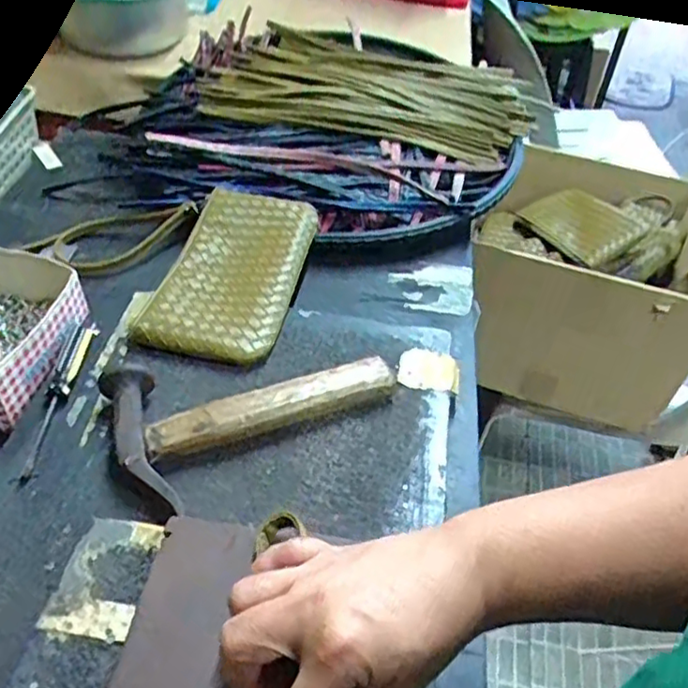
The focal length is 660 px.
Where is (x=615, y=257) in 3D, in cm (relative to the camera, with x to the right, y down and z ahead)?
(37.8, -12.1, 91.4)

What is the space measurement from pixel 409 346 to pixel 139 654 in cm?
30.2

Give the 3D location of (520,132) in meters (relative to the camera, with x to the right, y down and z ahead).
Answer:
(0.212, -0.254, 0.788)

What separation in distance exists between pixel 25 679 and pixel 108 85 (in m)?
0.78

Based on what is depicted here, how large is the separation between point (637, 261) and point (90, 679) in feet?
2.87

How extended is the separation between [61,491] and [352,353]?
0.23 meters

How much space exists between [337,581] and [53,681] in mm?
153

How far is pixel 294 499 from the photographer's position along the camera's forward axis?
433 mm

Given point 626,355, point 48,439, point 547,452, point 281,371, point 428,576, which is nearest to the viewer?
point 428,576

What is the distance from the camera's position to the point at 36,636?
329mm

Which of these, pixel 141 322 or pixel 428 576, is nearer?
pixel 428 576

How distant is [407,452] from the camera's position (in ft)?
1.51

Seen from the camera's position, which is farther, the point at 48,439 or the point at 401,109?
the point at 401,109

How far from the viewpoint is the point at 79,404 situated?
18.87 inches

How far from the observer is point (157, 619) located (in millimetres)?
324

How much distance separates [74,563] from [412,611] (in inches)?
7.70

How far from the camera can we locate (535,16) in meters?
1.66

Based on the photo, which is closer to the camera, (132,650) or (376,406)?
(132,650)

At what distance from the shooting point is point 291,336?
53.5 cm

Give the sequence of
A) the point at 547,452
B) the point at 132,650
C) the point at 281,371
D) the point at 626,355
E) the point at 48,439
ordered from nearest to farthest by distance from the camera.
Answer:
the point at 132,650
the point at 48,439
the point at 281,371
the point at 626,355
the point at 547,452

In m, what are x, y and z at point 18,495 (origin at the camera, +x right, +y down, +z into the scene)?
(-0.212, 0.099, 0.428)

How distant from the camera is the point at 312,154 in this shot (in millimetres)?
701

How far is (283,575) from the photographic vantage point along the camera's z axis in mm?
294
